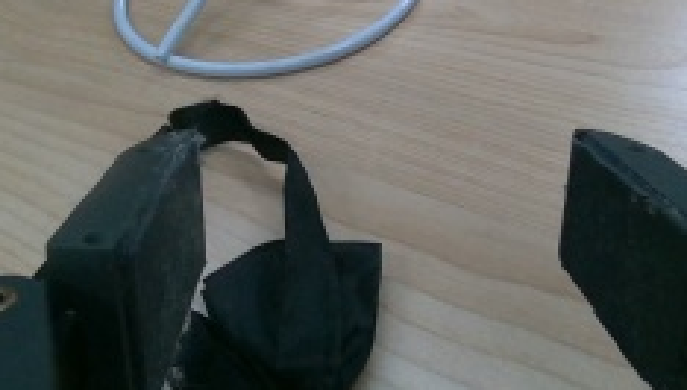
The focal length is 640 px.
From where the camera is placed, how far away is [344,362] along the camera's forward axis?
14.7cm

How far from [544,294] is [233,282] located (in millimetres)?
79

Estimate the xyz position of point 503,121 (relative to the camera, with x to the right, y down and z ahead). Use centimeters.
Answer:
(5.2, -2.4, 20.7)

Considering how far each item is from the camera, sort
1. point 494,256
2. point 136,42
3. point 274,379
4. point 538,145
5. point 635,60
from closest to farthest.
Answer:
1. point 274,379
2. point 494,256
3. point 538,145
4. point 635,60
5. point 136,42

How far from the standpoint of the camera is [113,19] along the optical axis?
269 millimetres

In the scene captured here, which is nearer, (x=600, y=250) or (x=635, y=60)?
(x=600, y=250)

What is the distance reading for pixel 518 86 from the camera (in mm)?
217

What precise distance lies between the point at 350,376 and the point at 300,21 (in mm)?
155

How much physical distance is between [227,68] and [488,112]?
95 millimetres

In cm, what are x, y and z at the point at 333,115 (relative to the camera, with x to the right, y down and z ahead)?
(-0.4, -2.7, 21.7)

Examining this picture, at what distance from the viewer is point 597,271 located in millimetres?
92

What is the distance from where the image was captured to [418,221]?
0.607 feet

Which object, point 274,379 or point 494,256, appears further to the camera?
point 494,256

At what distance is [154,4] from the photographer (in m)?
0.275

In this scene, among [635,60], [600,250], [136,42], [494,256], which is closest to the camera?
[600,250]

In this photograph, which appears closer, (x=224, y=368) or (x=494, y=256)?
(x=224, y=368)

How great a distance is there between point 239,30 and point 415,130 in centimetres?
9.3

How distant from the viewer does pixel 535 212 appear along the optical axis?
183mm

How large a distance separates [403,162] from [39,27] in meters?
0.178

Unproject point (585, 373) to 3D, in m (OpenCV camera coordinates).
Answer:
(0.056, 0.041, 0.153)

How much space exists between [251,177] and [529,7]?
0.130m

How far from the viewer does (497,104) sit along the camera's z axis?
0.698 ft

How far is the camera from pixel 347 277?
161 millimetres
